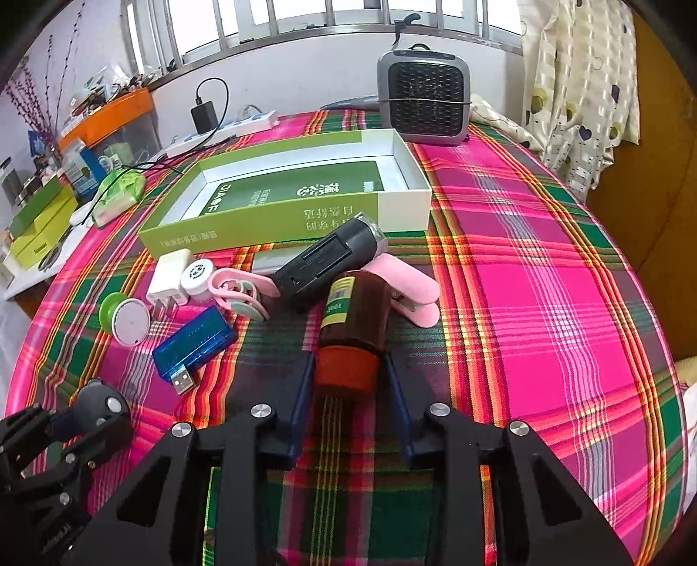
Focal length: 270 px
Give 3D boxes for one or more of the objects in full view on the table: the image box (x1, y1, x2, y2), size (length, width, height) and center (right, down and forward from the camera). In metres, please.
brown bottle: [315, 270, 391, 399]; [0.055, 0.027, 0.030]; [0.003, 0.027, 0.120] m

